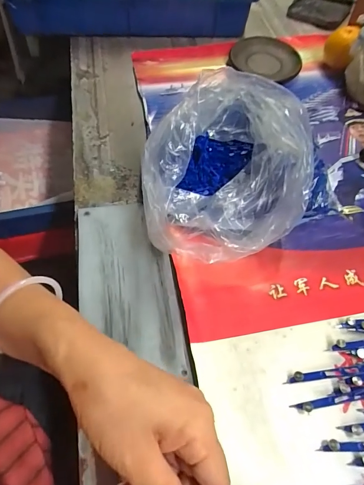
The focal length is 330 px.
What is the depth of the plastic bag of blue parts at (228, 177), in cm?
35.0
